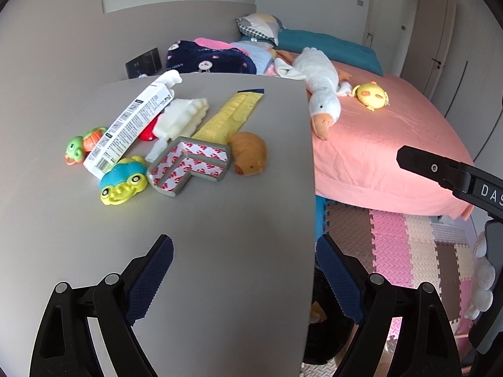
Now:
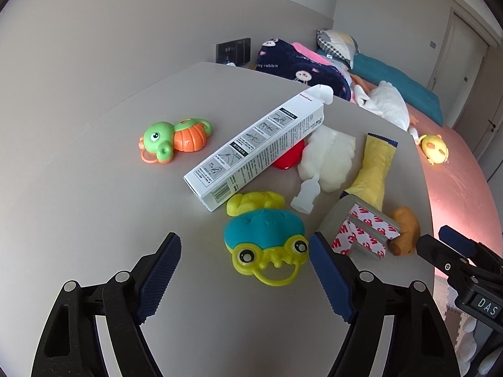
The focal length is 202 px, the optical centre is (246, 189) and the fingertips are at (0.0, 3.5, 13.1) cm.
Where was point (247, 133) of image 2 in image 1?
[114, 124]
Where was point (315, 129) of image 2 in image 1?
[167, 104]
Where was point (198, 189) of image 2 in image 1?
[90, 168]
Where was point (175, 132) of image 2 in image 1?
[83, 140]
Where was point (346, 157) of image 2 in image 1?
[186, 114]
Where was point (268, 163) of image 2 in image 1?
[131, 138]
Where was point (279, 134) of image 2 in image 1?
[130, 117]
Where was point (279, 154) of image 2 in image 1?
[139, 130]
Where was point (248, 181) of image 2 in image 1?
[121, 154]
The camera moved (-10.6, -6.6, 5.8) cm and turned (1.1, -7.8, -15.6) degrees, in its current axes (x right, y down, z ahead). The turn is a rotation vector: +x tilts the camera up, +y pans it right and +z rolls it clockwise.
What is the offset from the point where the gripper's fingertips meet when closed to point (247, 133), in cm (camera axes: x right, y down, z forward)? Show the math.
Match in image 1: (114, 124)
Lens distortion: too large to triangulate
Depth ≈ 15.8 cm
Right of the camera = (x - centre x) · depth / focal length = (247 - 246) · 15.8 / 202 = 0.1 cm
Down from the camera = (y - centre y) · depth / focal length = (133 - 189) · 15.8 / 202 = -4.4 cm
From the fingertips = (right, down, depth) - fingertips = (0.1, -4.4, 15.8) - (0.0, 3.5, 13.1) = (0.1, -7.9, 2.7) cm
Between the fingers? no
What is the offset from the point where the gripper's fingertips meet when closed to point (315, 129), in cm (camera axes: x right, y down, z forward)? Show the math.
Match in image 1: (167, 104)
Lens distortion: too large to triangulate
Depth ≈ 19.3 cm
Right of the camera ≈ 7.1 cm
Down from the camera ≈ -6.1 cm
From the fingertips = (right, down, depth) - fingertips = (7.1, -6.1, 19.3) - (0.0, 3.5, 13.1) = (7.1, -9.6, 6.2) cm
Between the fingers? no
